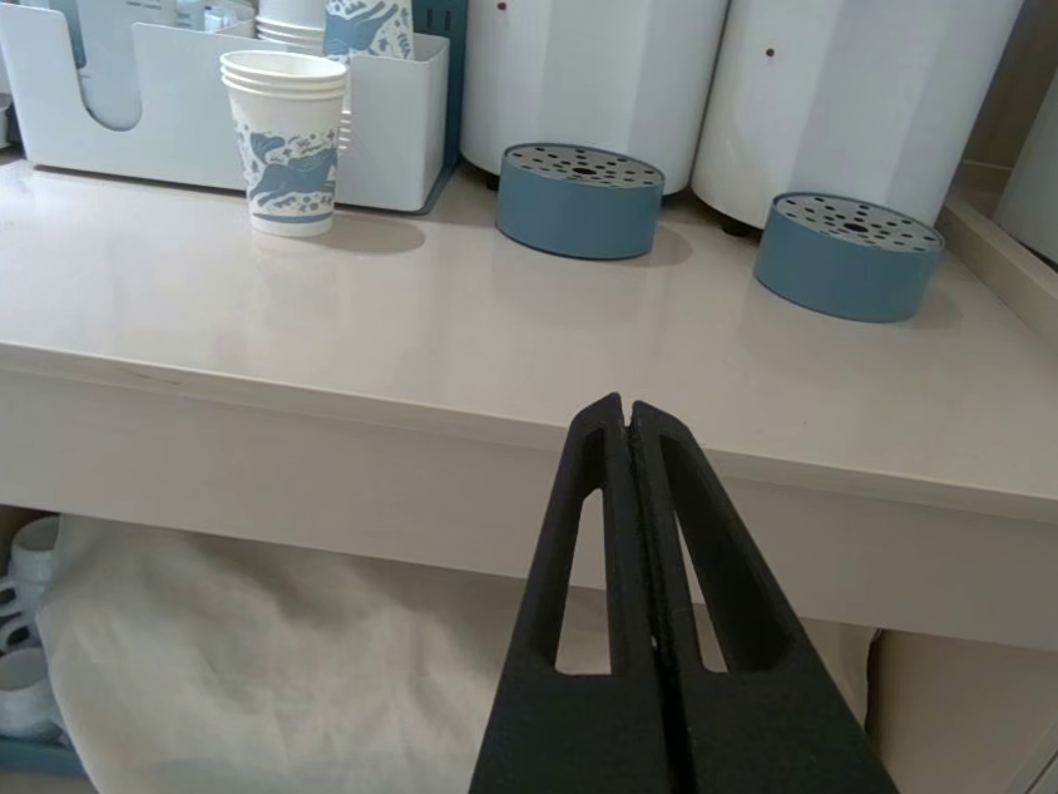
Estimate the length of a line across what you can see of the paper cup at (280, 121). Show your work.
Physical size ≈ 10.8 cm
Edges: (273, 233), (285, 54)
Size in pixels = sqrt((285 - 273)^2 + (233 - 54)^2) = 179 px
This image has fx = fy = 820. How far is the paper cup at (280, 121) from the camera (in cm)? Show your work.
Depth = focal length * physical size / size in pixels = 820 * 10.8 / 179 = 49.5 cm
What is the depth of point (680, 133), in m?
0.650
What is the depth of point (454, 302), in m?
0.475
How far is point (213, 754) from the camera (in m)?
0.664
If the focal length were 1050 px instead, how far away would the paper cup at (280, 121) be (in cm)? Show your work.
Depth = focal length * physical size / size in pixels = 1050 * 10.8 / 179 = 63.4 cm
